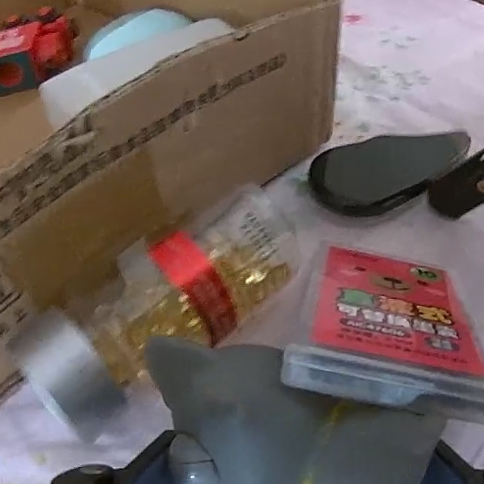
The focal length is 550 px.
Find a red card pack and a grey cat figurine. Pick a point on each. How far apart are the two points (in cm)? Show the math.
Red card pack: pixel (387, 327), depth ~ 13.6 cm
Grey cat figurine: pixel (256, 440), depth ~ 12.1 cm
Difference in the image plane ~ 4.0 cm
Depth difference = 13.6 - 12.1 = 1.5 cm
Total distance = sqrt(difference in the image plane**2 + depth difference**2) = sqrt(4.0**2 + 1.5**2) = 4.3 cm
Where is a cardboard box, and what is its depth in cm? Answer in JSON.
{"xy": [6, 218], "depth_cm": 12.9}
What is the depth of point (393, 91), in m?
0.274
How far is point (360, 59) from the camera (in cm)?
29.1
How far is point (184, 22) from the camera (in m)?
0.241
